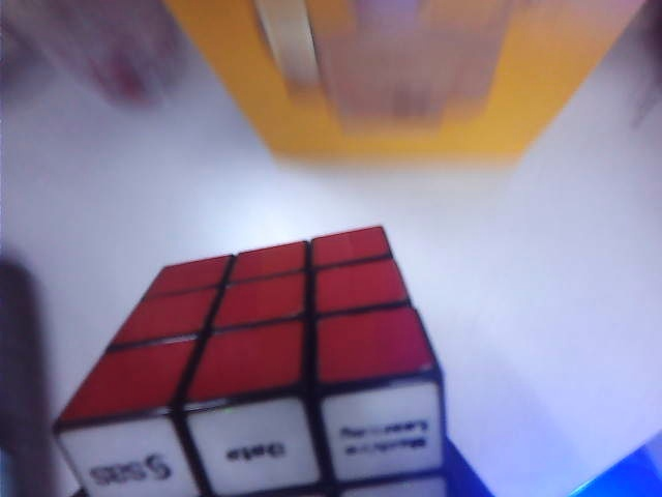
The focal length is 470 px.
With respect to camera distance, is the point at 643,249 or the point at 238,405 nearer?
the point at 238,405

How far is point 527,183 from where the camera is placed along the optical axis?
0.281 m

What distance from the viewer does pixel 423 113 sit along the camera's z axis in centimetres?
22.2

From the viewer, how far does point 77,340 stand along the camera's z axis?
12.06 inches

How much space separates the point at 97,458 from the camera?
0.072 metres

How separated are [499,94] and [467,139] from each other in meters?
0.052

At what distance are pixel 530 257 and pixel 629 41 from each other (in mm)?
142

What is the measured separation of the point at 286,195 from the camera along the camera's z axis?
299 millimetres

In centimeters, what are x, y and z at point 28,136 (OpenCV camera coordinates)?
(-21.4, -7.8, 32.4)

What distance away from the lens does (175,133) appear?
1.022 feet

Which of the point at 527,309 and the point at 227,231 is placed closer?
the point at 527,309

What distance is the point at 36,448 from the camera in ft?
0.950

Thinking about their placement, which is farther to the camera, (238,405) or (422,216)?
(422,216)

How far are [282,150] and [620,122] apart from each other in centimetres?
20.0

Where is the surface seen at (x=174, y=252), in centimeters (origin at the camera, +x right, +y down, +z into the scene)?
(-10.7, 0.2, 30.4)

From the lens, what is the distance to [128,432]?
0.070 meters

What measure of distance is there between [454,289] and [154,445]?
0.231 m

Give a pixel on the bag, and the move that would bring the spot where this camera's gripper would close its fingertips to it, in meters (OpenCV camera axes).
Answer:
(414, 115), offset (0.045, -0.102, 0.129)

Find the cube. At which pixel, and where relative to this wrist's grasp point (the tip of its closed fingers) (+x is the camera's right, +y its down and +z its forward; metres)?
(274,331), offset (-0.003, -0.023, -0.009)
